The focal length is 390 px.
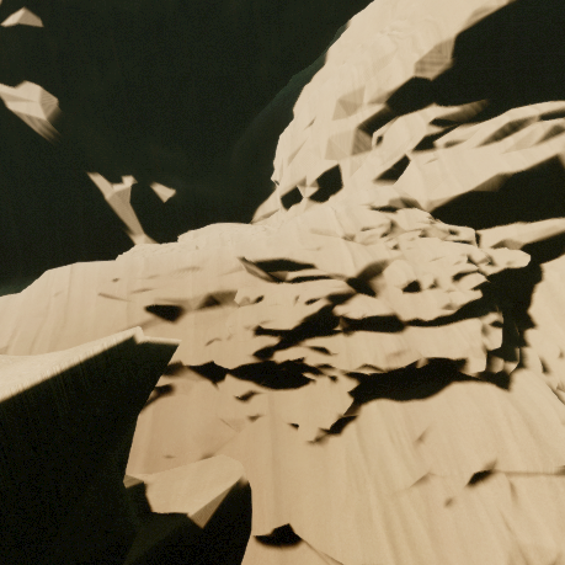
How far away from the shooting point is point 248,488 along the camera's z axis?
5.55 metres

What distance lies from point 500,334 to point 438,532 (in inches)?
193

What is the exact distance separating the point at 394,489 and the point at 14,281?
19313mm

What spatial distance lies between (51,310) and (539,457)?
47.0 ft

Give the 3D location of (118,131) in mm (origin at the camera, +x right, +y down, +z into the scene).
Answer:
(-9131, -8534, 22340)

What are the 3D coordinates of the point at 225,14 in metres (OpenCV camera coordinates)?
(-3.47, -16.70, 24.20)

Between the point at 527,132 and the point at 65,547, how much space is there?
15570mm

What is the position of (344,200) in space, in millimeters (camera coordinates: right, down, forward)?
(2286, -3041, 14265)

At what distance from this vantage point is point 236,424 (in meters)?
10.3

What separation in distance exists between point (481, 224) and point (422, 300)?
479cm

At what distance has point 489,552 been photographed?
22.4 ft

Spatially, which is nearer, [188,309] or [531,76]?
[188,309]

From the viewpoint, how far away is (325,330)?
9.95 m

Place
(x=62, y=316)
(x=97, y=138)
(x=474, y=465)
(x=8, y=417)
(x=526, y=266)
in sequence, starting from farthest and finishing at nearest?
(x=97, y=138), (x=62, y=316), (x=526, y=266), (x=474, y=465), (x=8, y=417)

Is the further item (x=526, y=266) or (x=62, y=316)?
(x=62, y=316)

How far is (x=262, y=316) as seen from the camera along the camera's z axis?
10.3 meters

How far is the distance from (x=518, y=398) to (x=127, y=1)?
2723cm

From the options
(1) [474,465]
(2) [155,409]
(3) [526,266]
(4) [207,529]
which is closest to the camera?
(4) [207,529]

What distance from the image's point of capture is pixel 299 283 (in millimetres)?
10868

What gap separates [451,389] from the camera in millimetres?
9191

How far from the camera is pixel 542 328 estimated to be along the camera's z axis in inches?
417

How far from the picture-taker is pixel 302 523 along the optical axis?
25.7 ft

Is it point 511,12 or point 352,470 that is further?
point 511,12
